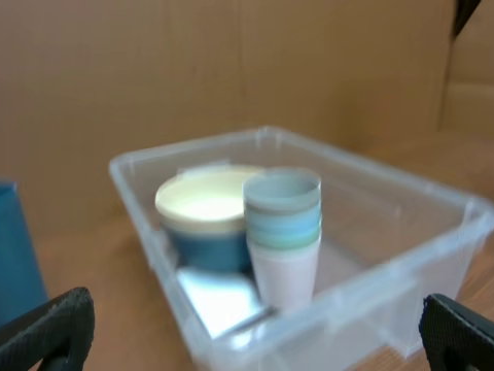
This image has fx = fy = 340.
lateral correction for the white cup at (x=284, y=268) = Right.
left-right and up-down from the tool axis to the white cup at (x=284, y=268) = 1 inch right, then 6 inches down.
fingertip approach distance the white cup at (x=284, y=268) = 7 inches.
